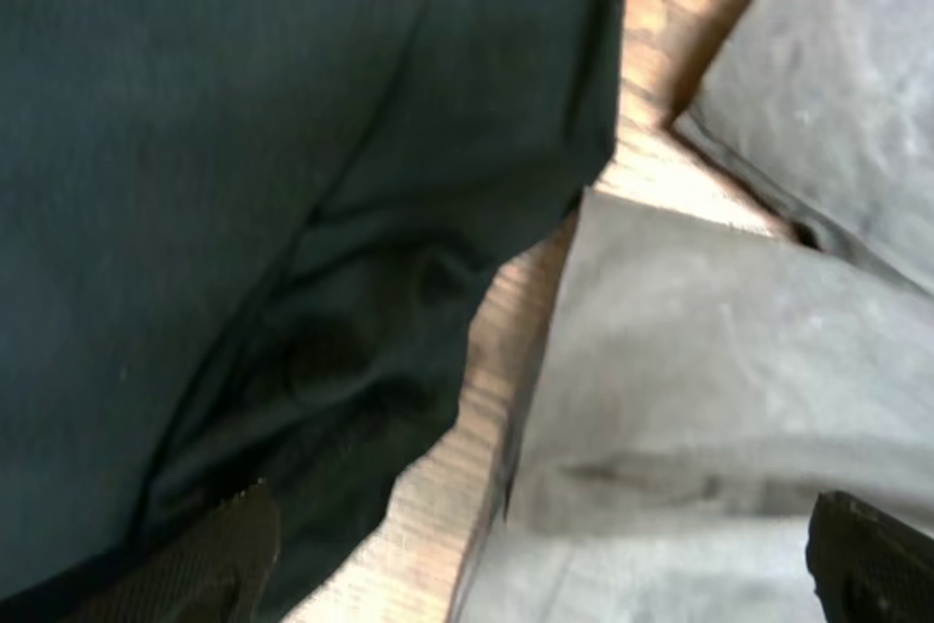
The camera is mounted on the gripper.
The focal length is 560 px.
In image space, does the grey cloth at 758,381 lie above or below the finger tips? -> The grey cloth at 758,381 appears above the finger tips in the picture.
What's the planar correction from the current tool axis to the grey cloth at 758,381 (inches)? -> Shift 2.8 inches right and 1.1 inches down.
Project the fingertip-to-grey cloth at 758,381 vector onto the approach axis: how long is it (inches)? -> Approximately 3.3 inches.
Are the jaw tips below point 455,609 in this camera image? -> No.
